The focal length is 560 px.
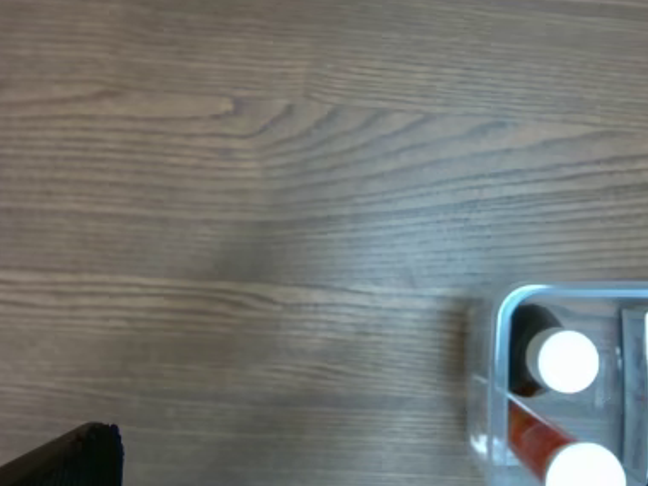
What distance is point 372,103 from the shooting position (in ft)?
1.242

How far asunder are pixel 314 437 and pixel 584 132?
279mm

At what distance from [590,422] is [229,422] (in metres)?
0.241

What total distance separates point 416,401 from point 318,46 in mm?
248

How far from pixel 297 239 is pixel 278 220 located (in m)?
0.017

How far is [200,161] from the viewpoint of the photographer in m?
0.377

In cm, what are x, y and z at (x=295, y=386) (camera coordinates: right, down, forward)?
(-1.7, 9.3, 36.2)

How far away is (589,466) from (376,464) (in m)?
0.166

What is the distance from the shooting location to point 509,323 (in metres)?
0.268

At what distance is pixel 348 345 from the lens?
36.4cm

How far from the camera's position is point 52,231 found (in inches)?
14.73

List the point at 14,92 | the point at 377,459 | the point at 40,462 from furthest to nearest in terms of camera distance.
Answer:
the point at 14,92 → the point at 377,459 → the point at 40,462

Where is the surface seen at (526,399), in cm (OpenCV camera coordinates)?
(13.6, 10.5, 35.6)

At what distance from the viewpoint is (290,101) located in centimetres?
37.9

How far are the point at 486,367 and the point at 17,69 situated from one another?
0.359m

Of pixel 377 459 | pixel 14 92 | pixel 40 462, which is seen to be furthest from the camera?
pixel 14 92

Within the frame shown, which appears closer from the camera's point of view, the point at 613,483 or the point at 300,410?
the point at 613,483

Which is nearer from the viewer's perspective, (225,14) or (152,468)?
(152,468)

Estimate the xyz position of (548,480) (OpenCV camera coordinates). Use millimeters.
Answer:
(94, 100, 221)

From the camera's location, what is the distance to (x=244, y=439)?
360 mm

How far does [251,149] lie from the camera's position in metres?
0.377

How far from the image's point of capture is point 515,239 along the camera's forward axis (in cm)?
36.9
